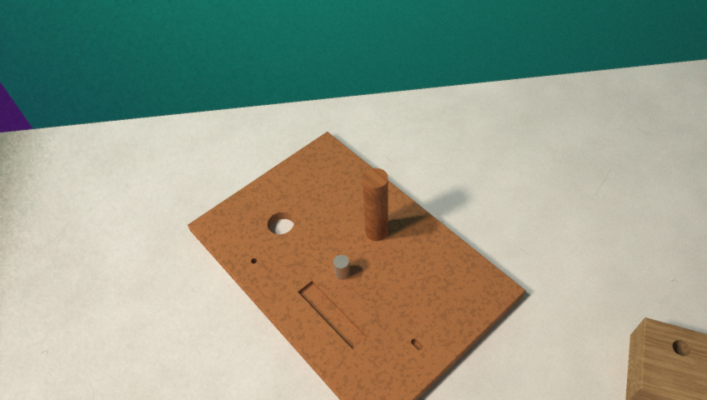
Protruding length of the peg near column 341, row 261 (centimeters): 1.6 centimetres
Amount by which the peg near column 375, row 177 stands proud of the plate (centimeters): 6.0 centimetres
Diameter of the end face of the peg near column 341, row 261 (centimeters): 1.0 centimetres
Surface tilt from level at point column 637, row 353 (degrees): 90 degrees
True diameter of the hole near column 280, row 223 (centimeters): 1.9 centimetres
